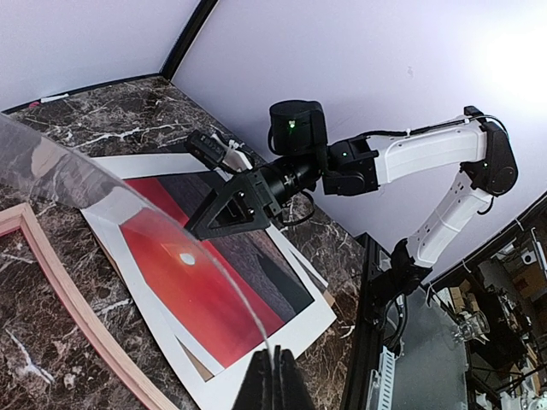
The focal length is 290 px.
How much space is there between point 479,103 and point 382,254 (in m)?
0.473

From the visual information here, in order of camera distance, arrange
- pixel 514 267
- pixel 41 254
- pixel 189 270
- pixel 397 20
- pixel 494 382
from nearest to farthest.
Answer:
pixel 41 254, pixel 189 270, pixel 397 20, pixel 494 382, pixel 514 267

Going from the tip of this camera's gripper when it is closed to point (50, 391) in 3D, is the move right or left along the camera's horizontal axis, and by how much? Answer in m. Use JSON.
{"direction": "left", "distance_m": 0.208}

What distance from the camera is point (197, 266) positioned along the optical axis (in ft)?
1.294

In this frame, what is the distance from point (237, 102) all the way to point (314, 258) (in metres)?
0.452

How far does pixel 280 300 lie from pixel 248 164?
22.0cm

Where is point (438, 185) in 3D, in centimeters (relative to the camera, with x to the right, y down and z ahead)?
(43.3, -5.0, 64.8)

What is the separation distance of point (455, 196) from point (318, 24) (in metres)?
0.483

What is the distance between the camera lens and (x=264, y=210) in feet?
1.113

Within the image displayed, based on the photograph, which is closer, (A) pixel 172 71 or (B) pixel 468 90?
(B) pixel 468 90

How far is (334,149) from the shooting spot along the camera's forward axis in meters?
0.395

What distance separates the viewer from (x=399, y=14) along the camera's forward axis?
0.516 metres

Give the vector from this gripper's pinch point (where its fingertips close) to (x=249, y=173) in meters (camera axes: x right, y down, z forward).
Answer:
(-0.020, -0.089, 0.228)

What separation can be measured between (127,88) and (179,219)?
0.359 m

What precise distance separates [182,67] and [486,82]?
2.611 ft

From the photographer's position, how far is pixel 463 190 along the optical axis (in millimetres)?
403

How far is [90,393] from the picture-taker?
21.1 cm

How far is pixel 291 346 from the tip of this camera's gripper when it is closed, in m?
0.339

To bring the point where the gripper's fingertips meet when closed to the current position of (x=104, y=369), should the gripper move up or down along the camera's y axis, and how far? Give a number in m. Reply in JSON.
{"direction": "down", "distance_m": 0.114}

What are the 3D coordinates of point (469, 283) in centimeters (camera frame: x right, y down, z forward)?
(245.9, 93.5, 287.4)

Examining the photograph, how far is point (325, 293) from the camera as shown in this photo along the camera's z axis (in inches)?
20.25

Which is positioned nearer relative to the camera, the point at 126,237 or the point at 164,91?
the point at 126,237

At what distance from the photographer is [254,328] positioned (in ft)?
1.242

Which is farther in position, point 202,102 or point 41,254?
point 202,102

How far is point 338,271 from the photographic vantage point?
595 mm

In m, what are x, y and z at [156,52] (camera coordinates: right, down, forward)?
(-0.283, -0.396, 0.651)

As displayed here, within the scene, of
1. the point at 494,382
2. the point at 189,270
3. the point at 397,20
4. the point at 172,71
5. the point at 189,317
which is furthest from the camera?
the point at 494,382
